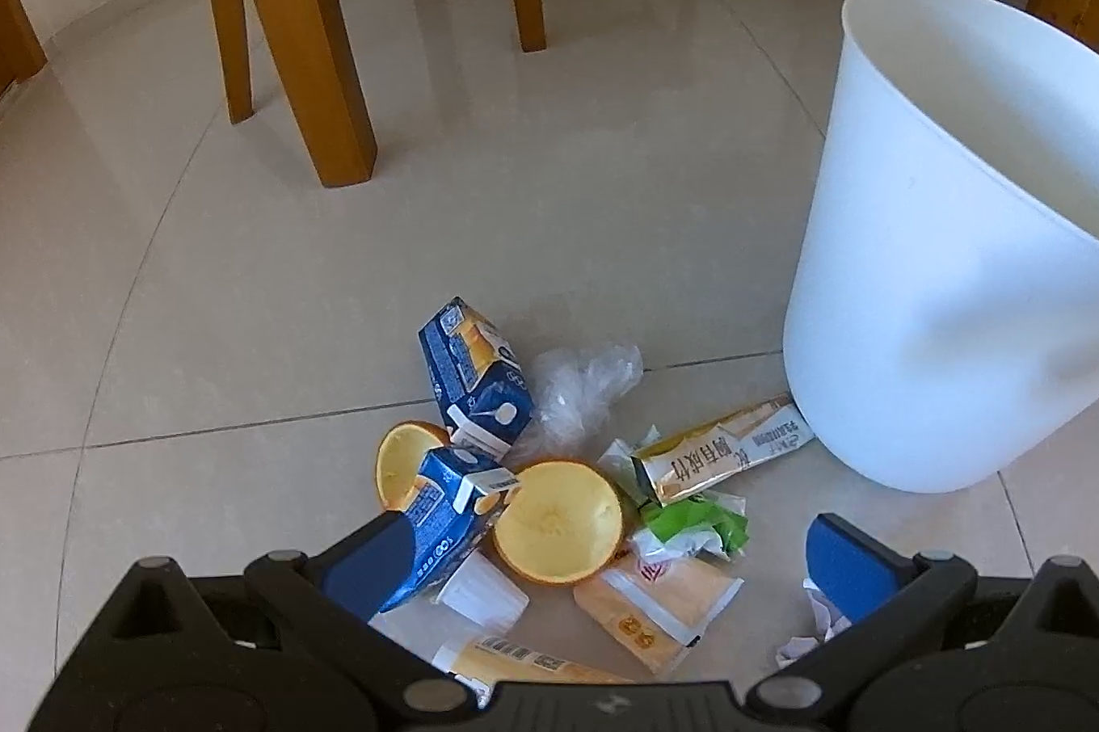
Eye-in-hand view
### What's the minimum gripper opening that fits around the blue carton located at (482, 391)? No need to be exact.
6 cm

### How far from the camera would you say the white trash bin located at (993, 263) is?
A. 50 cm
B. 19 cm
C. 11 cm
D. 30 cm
B.

